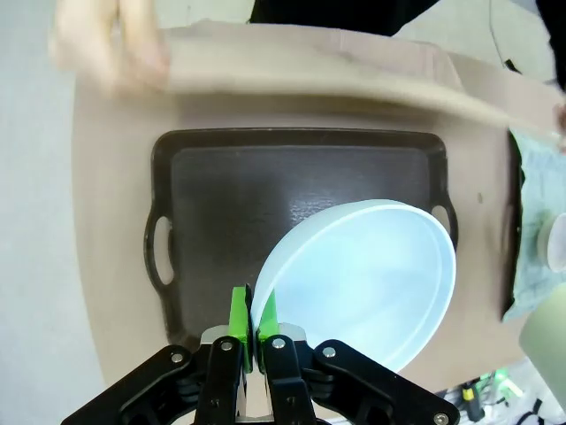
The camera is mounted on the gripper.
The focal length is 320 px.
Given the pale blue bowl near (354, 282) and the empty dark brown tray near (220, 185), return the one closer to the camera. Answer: pale blue bowl
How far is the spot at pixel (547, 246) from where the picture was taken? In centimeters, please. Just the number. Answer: 42.1
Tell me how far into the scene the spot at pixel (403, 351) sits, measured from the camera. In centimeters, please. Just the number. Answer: 17.2
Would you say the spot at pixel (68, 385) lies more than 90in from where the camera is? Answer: No
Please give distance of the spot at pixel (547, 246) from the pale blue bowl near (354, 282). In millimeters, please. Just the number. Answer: 507
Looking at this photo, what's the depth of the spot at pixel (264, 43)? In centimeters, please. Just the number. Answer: 38.3
